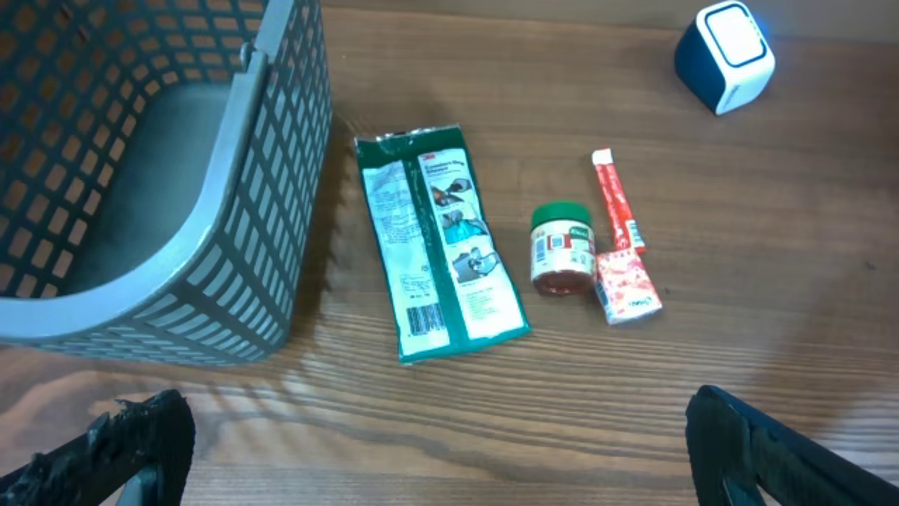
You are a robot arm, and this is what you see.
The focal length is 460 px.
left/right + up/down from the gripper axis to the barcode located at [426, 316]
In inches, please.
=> You'd move 1.0 in left and 7.7 in down.
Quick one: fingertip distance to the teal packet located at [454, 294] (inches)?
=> 15.4 in, roughly.
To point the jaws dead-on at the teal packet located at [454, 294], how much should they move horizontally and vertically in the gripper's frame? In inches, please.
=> It's 0.1 in right and 7.1 in down.
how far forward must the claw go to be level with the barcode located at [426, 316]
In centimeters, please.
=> Estimated 32.6 cm.
